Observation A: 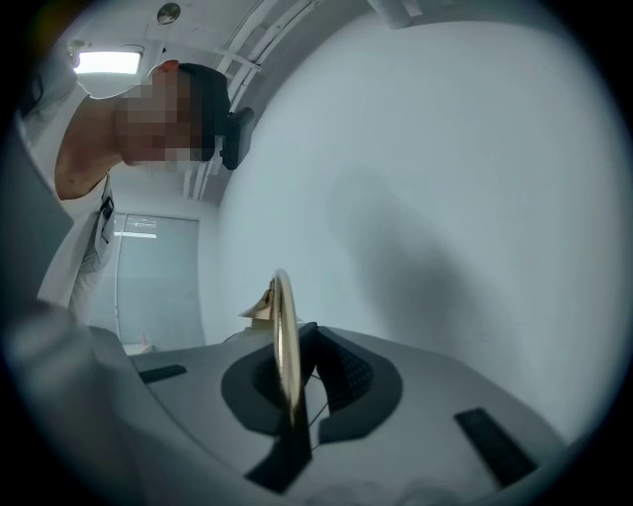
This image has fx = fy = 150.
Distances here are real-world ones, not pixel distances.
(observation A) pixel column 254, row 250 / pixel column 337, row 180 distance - 666 millimeters
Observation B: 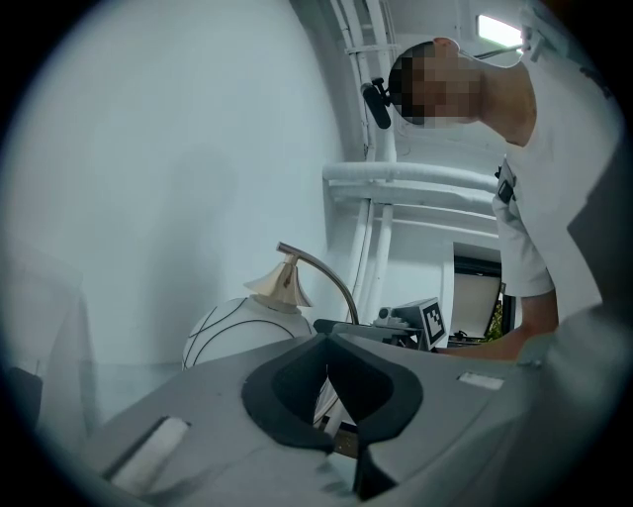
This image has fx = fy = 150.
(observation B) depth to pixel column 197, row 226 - 392 millimeters
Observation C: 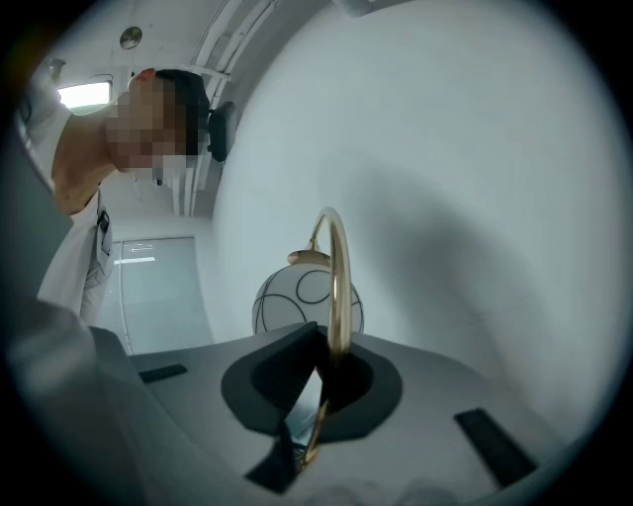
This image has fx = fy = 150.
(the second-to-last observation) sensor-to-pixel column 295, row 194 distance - 846 millimeters
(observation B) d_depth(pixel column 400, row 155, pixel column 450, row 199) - 551 millimeters
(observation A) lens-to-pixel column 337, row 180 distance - 456 millimeters
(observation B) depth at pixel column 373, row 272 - 1046 millimeters
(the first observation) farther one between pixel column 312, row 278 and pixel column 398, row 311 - Pixel column 312, row 278
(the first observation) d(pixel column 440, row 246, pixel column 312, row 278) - 393 millimeters
